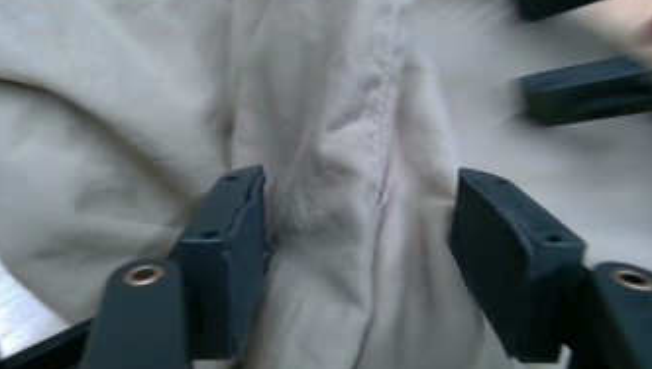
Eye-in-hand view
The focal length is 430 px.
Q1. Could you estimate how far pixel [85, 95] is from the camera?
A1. 12.4 centimeters

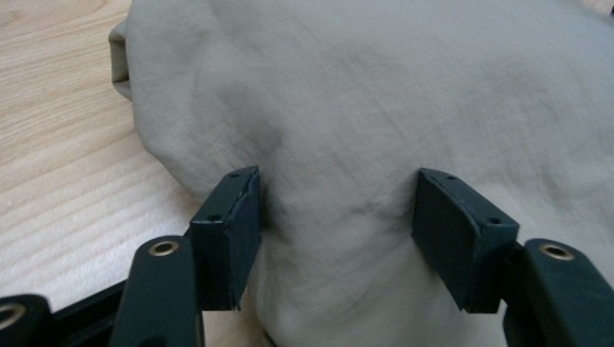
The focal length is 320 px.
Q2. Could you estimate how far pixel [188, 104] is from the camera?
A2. 11.2 centimeters

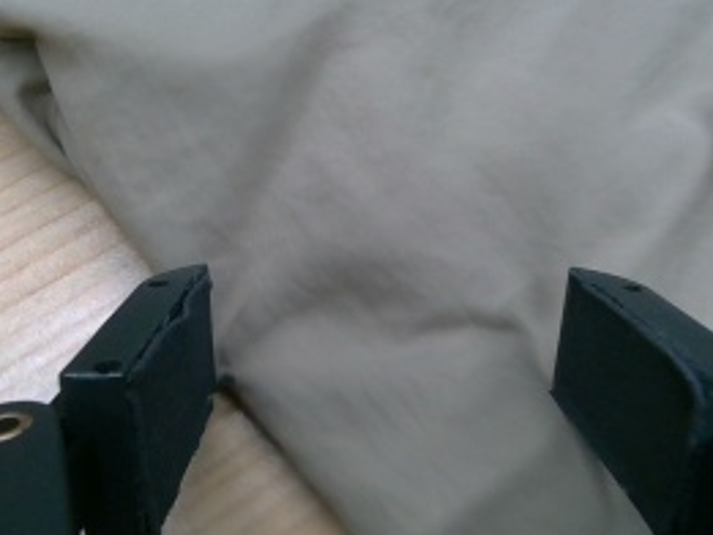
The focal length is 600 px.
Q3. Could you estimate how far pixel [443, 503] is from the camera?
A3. 8.6 centimeters

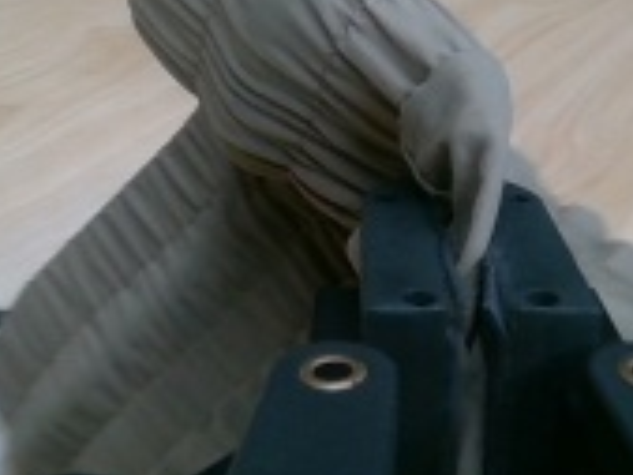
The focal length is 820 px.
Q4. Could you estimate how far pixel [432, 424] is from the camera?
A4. 8.0 centimeters

